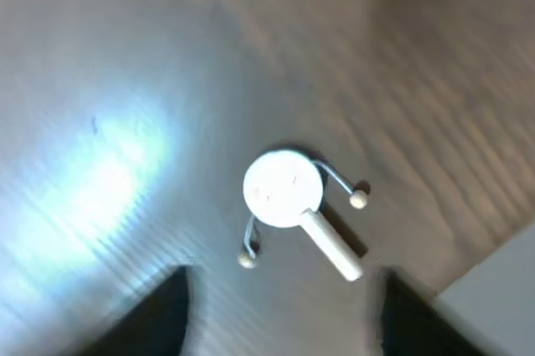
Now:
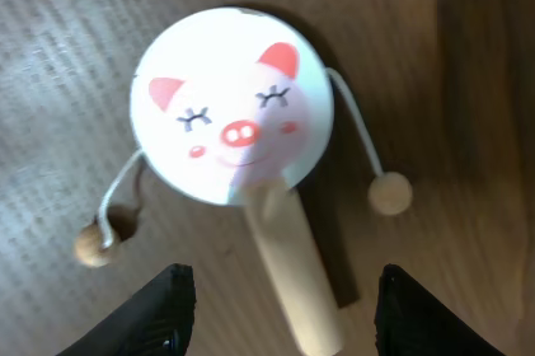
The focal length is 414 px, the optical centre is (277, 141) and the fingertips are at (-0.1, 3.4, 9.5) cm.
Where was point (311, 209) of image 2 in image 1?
[329, 217]
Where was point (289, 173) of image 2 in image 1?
[312, 206]
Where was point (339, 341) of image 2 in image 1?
[361, 271]
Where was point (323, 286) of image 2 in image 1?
[346, 249]
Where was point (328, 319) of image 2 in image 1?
[353, 263]
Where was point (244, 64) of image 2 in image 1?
[280, 173]
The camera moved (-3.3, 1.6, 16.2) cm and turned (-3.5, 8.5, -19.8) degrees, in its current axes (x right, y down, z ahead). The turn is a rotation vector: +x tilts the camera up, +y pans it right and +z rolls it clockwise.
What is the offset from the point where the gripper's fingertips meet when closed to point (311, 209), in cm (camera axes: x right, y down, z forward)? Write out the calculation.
In image 1: (329, 217)
Lens distortion: small
Without the rotation = (329, 217) rotated by (3.5, -8.5, 19.8) degrees = (244, 194)
Disparity in x = 244 - 311 = -67 px
Pixels from centre = 244 - 277 = -33 px
Depth = (focal length * move right - pixels from centre * move ahead) / disparity = (414 * (-3.3) - (-33) * 16.2) / (-67) = (-1366.2 - (-534.6)) / (-67) = -831.6 / (-67) = 12.4 cm
Right of the camera = (x - centre x) * depth / focal length = (311 - 277) * 12.4 / 414 = 1.0 cm
Down from the camera = (y - centre y) * depth / focal length = (209 - 141) * 12.4 / 414 = 2.0 cm
Offset = (right, down, depth) - fingertips = (1.0, 2.0, 12.4) - (-0.1, 3.4, 9.5) = (1.1, -1.4, 2.9) cm
Between the fingers? no
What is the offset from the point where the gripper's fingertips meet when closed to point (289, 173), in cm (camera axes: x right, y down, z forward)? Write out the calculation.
In image 1: (312, 206)
Lens distortion: small
Without the rotation = (312, 206) rotated by (3.5, -8.5, 19.8) degrees = (232, 178)
Disparity in x = 232 - 289 = -57 px
Pixels from centre = 232 - 277 = -45 px
Depth = (focal length * move right - pixels from centre * move ahead) / disparity = (414 * (-3.3) - (-45) * 16.2) / (-57) = (-1366.2 - (-729)) / (-57) = -637.2 / (-57) = 11.2 cm
Right of the camera = (x - centre x) * depth / focal length = (289 - 277) * 11.2 / 414 = 0.3 cm
Down from the camera = (y - centre y) * depth / focal length = (173 - 141) * 11.2 / 414 = 0.9 cm
Offset = (right, down, depth) - fingertips = (0.3, 0.9, 11.2) - (-0.1, 3.4, 9.5) = (0.4, -2.5, 1.7) cm
Between the fingers? no
